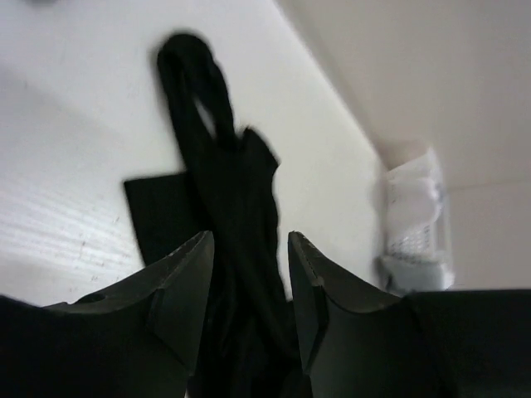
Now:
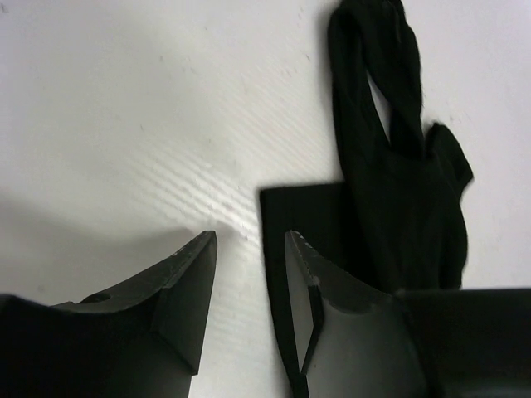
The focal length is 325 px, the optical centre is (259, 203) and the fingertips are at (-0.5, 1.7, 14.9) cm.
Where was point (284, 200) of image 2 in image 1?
[144, 189]
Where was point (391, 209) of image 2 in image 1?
[222, 188]
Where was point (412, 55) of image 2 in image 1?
[221, 83]
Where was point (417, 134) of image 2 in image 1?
[232, 135]
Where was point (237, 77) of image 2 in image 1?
[91, 99]
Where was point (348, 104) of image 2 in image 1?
[180, 116]
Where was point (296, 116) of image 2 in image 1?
[143, 126]
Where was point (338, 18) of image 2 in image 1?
[164, 57]
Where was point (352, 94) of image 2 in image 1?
[183, 109]
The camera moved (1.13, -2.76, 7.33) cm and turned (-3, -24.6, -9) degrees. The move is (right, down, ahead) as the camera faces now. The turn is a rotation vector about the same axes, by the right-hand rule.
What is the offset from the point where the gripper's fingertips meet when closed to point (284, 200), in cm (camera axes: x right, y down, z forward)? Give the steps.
In image 1: (144, 189)
Lens distortion: small
Corrected for the turn = (144, 189) rotated by (3, 24.6, 9) degrees = (292, 167)
Parallax in y = 167 - 200 = -33 px
Pixels from centre = 167 - 203 = -36 px
Depth = (focal length · move down - pixels from centre · move ahead) / parallax = (325 · (-2.76) - (-36) · 7.33) / (-33) = (-897 - (-263.88)) / (-33) = -633.12 / (-33) = 19.2 cm
Right of the camera = (x - centre x) · depth / focal length = (284 - 259) · 19.2 / 325 = 1.5 cm
Down from the camera = (y - centre y) · depth / focal length = (200 - 203) · 19.2 / 325 = -0.2 cm
Offset = (right, down, depth) - fingertips = (1.5, -0.2, 19.2) - (-0.5, 1.7, 14.9) = (2.0, -1.9, 4.3) cm
Between the fingers? no
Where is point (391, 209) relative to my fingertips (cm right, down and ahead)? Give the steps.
In image 1: (222, 188)
Lens distortion: small
Corrected for the turn = (222, 188) rotated by (3, 24.6, 9) degrees = (369, 175)
Parallax in y = 175 - 209 = -34 px
Pixels from centre = 175 - 203 = -28 px
Depth = (focal length · move down - pixels from centre · move ahead) / parallax = (325 · (-2.76) - (-28) · 7.33) / (-34) = (-897 - (-205.24)) / (-34) = -691.76 / (-34) = 20.3 cm
Right of the camera = (x - centre x) · depth / focal length = (391 - 259) · 20.3 / 325 = 8.2 cm
Down from the camera = (y - centre y) · depth / focal length = (209 - 203) · 20.3 / 325 = 0.4 cm
Offset = (right, down, depth) - fingertips = (8.2, 0.4, 20.3) - (-0.5, 1.7, 14.9) = (8.7, -1.3, 5.4) cm
Between the fingers? no
